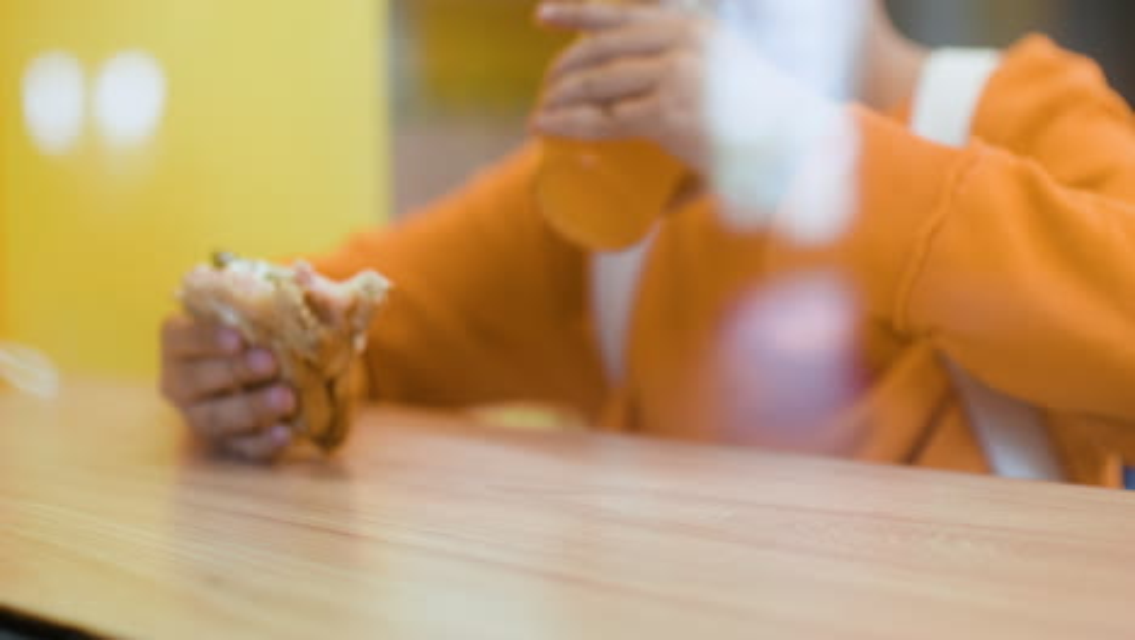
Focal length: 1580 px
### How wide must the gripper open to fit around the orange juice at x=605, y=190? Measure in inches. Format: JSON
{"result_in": 3.1}

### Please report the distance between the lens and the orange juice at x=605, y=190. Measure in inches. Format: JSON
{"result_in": 34.5}

